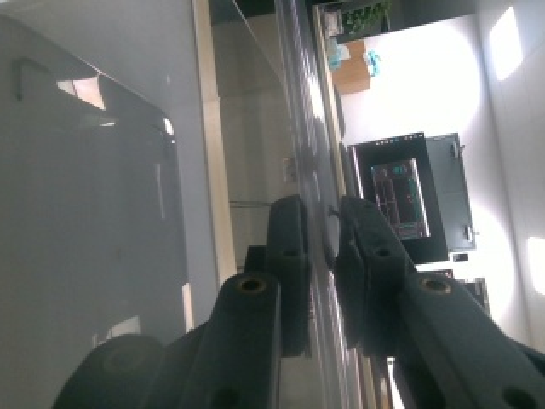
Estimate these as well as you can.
Say the depth of the box wall @ <74, 212>. Answer in m. Just the number.
0.20
What is the true 3D distance from pixel <195, 19> to the box wall @ <74, 212> in m? Just the number.
0.28
the depth at pixel <365, 50> in m? Just the number.
4.06
What distance separates pixel <365, 50> from pixel <525, 41> in m? Just the number.
1.54
If you measured from the camera, how much farther would pixel <436, 132> be than pixel <525, 41> in m? Just the number.
0.79
